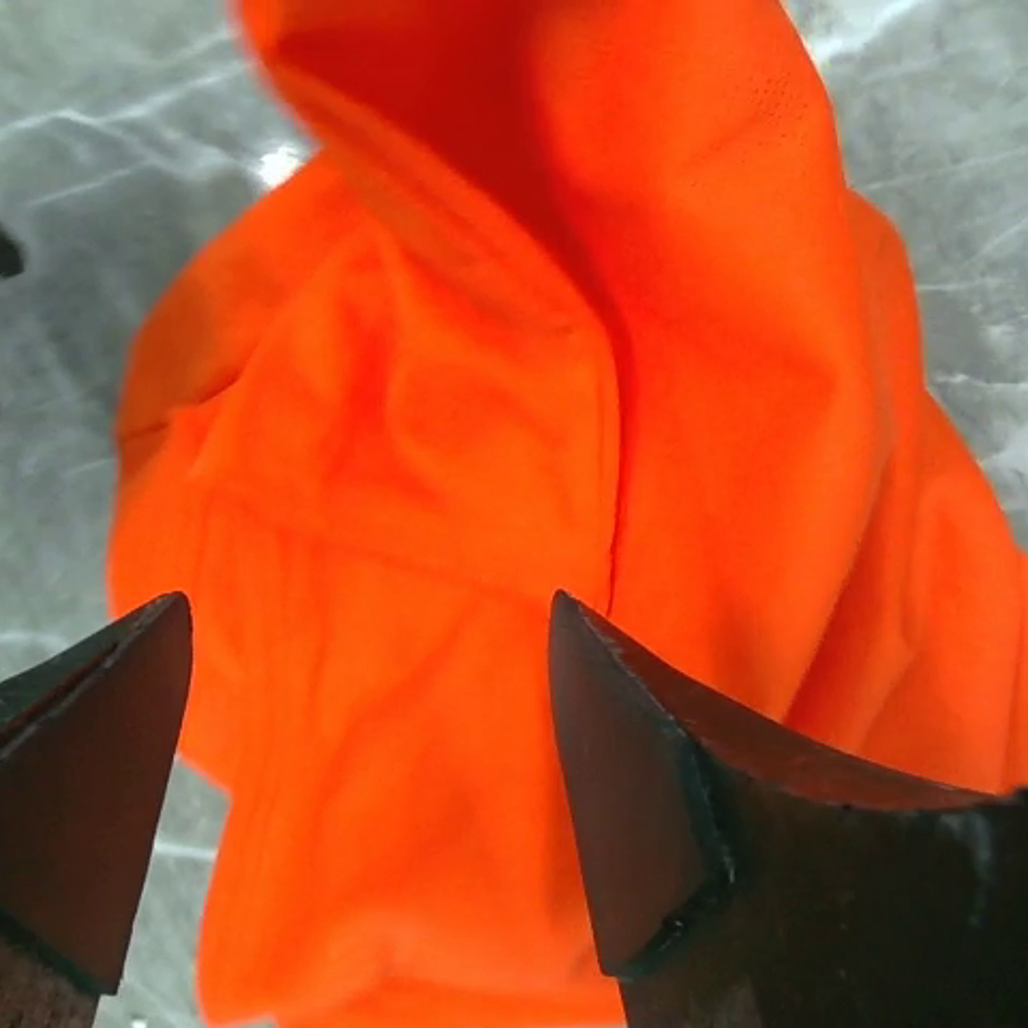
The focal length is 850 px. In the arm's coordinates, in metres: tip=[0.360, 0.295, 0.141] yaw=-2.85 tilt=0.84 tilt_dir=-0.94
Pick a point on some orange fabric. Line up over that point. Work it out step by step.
Orange fabric: at (566, 326)
Going straight down, the gripper lands at: (484, 552)
Error right in the picture ≈ 0.023 m
Error up in the picture ≈ 0.057 m
Picture right, in the arm's axes = (cos(yaw), sin(yaw)) = (cos(-2.85), sin(-2.85)) = (-0.958, -0.287)
Picture up, in the arm's axes = (-sin(yaw), cos(yaw)) = (0.287, -0.958)
Move = error right · picture right + error up · picture up = 0.023 · (-0.958, -0.287) + 0.057 · (0.287, -0.958) = (-0.006, -0.061) m
New position = tip + move = (0.360, 0.295) + (-0.006, -0.061) = (0.354, 0.234) m
Distance to move = √((-0.006)² + (-0.061)²) = 0.061 m
Already lined up (within 0.02 m)? 0.061 ≥ 0.02, so no
